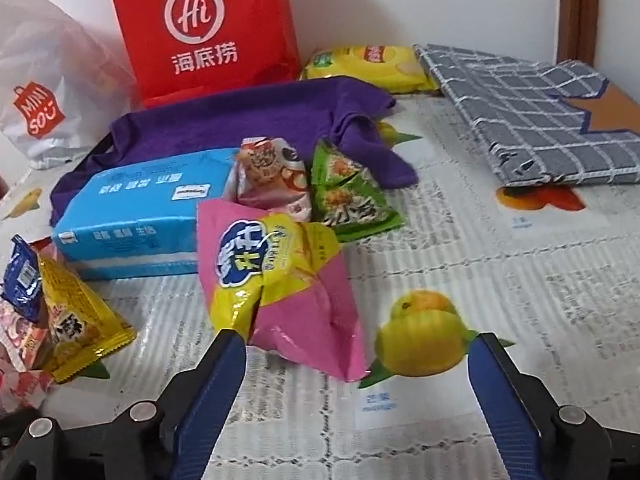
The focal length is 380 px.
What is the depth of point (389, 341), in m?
0.205
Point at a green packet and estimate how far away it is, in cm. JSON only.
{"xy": [349, 189], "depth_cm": 24.7}
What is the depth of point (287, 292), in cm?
17.3
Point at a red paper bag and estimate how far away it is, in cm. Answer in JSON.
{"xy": [207, 11], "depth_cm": 38.2}
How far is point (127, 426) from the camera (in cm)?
6.3
